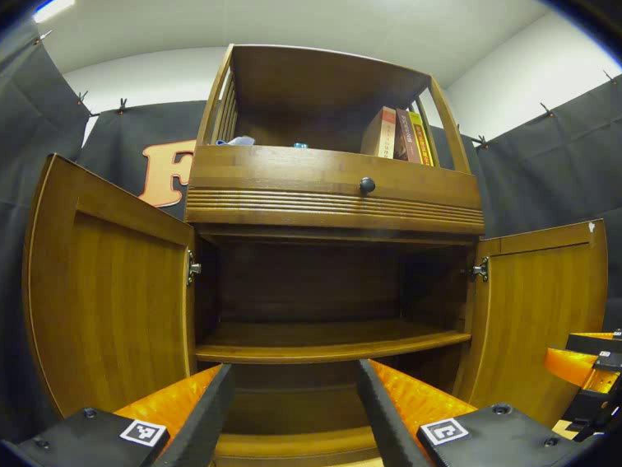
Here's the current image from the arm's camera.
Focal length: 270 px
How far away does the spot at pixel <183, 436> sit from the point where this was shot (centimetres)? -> Roughly 5.8cm
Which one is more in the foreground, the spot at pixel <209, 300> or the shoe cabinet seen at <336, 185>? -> The shoe cabinet seen at <336, 185>
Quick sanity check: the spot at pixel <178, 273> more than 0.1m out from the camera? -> Yes
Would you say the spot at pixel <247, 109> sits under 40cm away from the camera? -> No
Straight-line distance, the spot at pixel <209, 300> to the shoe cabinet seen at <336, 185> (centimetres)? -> Roughly 37.3cm
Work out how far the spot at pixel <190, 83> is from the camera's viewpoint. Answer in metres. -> Roughly 1.065m
